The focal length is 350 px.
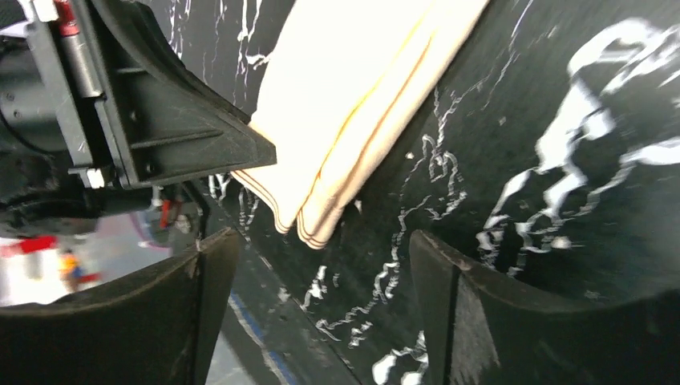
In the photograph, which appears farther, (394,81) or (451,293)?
(394,81)

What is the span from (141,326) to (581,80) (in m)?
0.150

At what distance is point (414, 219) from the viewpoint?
0.171 m

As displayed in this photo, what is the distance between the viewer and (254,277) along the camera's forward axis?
285 millimetres

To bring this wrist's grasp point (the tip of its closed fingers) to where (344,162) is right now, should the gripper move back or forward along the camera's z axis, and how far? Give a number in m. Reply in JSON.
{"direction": "forward", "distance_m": 0.021}

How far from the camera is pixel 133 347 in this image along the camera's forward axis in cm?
7.3

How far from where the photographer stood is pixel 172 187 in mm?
359

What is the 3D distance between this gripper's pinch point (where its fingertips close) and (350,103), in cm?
6.4

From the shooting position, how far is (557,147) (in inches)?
4.94

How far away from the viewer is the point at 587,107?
0.118 metres

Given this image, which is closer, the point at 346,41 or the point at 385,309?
the point at 346,41

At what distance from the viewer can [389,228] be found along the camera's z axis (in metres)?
0.183

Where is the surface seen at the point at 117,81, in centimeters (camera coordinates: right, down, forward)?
(-11.5, -5.9, 17.7)

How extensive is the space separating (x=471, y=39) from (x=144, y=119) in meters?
0.169

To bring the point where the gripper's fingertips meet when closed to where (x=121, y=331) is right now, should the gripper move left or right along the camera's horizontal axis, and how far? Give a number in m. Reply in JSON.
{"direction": "left", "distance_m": 0.036}

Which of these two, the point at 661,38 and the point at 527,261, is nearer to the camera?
the point at 661,38

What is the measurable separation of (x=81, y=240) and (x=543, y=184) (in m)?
0.879

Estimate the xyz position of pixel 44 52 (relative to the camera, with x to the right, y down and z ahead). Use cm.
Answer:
(-13.8, -6.7, 16.0)

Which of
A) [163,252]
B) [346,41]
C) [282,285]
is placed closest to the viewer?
[346,41]

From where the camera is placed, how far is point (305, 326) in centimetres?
24.7

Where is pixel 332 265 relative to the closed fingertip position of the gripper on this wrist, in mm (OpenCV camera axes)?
(3, 26, 68)

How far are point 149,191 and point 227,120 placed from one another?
0.216m

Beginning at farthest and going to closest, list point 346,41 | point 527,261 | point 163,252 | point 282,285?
point 163,252
point 282,285
point 346,41
point 527,261

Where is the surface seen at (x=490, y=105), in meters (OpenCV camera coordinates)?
(0.060, -0.036, 0.139)

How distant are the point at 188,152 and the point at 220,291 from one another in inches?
3.95

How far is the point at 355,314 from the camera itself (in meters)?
0.210

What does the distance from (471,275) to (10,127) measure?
0.235 meters
